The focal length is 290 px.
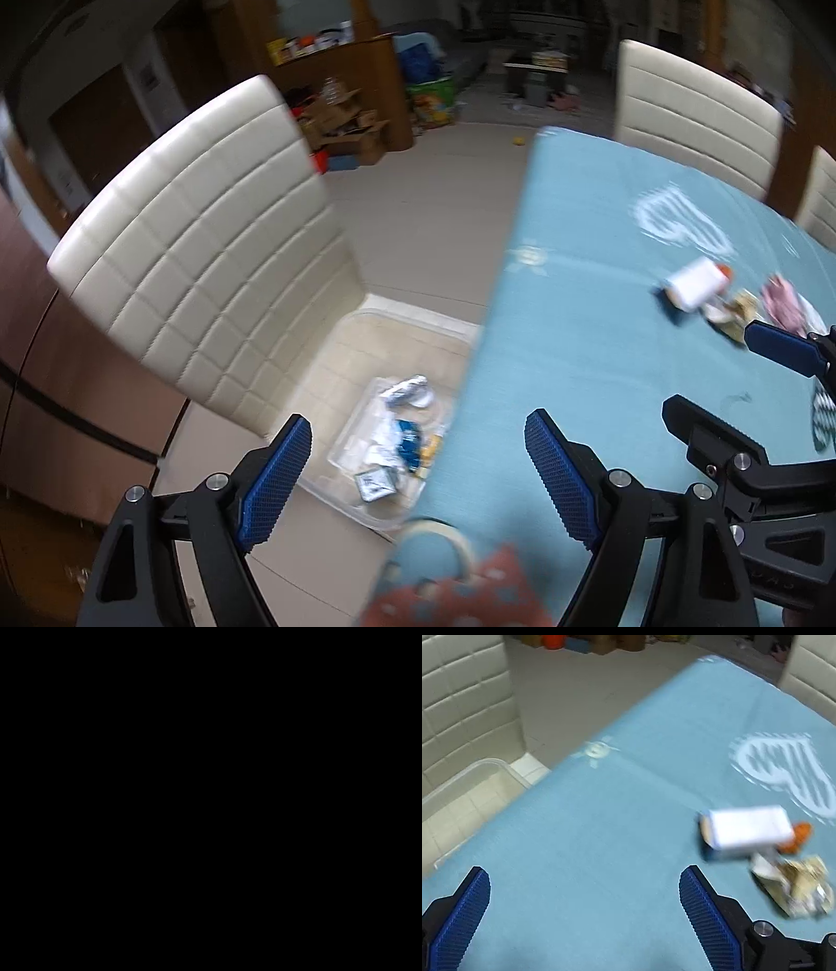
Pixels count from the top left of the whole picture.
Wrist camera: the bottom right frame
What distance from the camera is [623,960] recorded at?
182mm

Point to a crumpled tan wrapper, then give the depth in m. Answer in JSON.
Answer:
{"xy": [796, 887], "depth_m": 0.194}

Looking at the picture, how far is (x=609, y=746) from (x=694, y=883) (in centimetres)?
22.2

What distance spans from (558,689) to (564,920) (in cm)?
170.8

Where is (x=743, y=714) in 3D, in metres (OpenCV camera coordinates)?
(0.165, -0.123, 0.367)

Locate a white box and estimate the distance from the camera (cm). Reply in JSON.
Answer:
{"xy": [746, 831], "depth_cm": 22.3}

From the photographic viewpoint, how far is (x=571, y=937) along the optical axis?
0.188 meters

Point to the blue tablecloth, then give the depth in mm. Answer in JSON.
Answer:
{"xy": [608, 826], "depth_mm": 245}

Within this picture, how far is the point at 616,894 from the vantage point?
0.693 ft

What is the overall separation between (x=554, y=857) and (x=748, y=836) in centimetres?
16.1

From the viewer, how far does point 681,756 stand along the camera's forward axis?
30.2 cm

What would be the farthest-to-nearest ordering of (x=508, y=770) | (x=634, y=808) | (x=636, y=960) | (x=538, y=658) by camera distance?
1. (x=538, y=658)
2. (x=508, y=770)
3. (x=634, y=808)
4. (x=636, y=960)

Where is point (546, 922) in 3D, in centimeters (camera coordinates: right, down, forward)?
(-5.9, 8.9, 19.2)

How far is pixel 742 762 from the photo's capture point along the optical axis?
12.19 inches

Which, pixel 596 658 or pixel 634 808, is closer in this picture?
pixel 634 808

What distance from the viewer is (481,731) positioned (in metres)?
0.543

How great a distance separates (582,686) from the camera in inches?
66.76

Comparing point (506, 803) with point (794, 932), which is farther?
point (506, 803)

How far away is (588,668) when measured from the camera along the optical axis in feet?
6.012

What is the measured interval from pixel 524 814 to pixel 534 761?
0.485 meters
